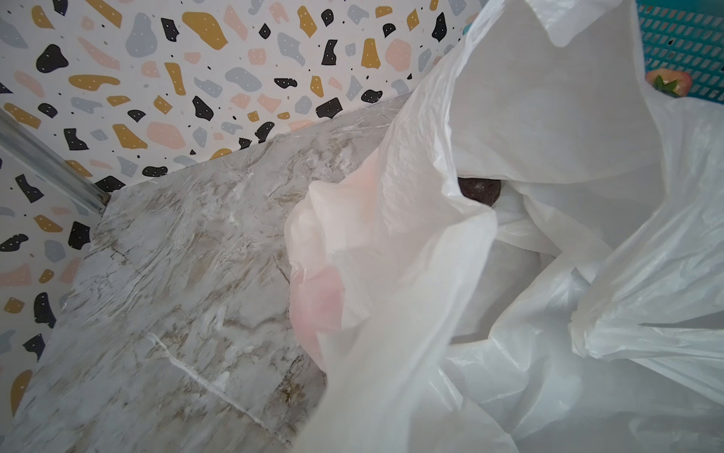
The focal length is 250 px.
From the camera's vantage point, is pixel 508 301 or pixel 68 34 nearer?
pixel 508 301

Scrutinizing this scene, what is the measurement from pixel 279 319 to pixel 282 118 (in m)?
0.42

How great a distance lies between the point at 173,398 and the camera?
27.7 cm

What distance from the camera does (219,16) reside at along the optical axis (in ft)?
1.35

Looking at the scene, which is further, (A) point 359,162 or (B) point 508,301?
(A) point 359,162

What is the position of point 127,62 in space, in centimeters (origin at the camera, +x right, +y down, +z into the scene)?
(-37.6, -27.1, 41.5)

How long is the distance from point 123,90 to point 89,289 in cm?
31.5

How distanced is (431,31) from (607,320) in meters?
0.57

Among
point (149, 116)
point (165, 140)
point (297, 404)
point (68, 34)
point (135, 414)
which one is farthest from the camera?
point (165, 140)

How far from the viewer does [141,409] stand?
0.28 m

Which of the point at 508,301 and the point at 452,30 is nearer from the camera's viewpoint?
the point at 508,301

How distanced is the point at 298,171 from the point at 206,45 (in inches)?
9.63

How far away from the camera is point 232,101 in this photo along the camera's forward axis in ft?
1.64

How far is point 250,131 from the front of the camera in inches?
21.59

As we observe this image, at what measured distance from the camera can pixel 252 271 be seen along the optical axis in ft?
1.16

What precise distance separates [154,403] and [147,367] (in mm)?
46

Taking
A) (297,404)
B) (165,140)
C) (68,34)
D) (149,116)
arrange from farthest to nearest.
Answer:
(165,140)
(149,116)
(68,34)
(297,404)

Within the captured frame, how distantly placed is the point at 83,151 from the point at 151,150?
108 mm

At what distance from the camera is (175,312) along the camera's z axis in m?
0.34

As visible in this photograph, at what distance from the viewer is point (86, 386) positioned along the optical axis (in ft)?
0.99

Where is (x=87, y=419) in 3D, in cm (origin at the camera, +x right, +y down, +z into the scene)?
(-30.0, 18.5, 28.0)

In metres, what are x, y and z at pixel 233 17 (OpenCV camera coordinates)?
(-0.204, -0.341, 0.416)

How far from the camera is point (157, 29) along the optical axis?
400 mm
